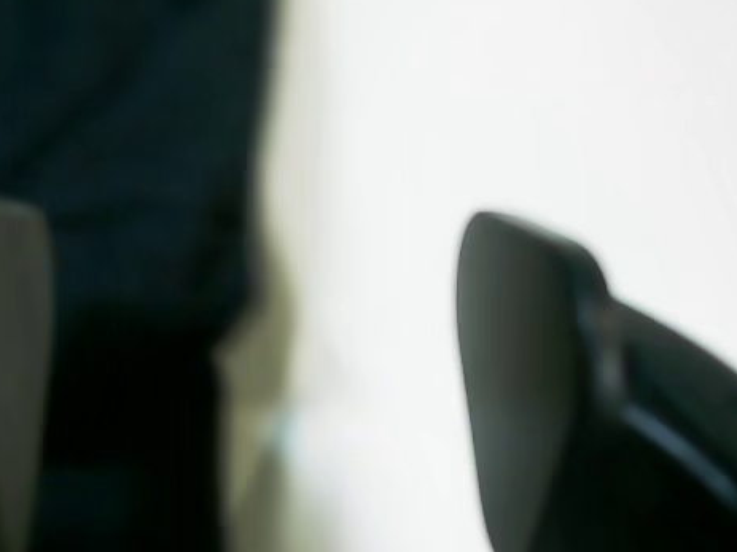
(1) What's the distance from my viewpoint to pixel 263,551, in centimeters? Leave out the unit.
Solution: 16.9
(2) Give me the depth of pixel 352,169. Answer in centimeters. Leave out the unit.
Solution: 17.0
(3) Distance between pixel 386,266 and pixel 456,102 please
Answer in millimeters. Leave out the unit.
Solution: 34
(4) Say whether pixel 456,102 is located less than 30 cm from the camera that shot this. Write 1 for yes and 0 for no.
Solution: 1
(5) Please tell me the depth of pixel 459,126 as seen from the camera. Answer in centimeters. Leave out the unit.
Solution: 17.3
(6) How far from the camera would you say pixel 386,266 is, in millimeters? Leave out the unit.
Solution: 171
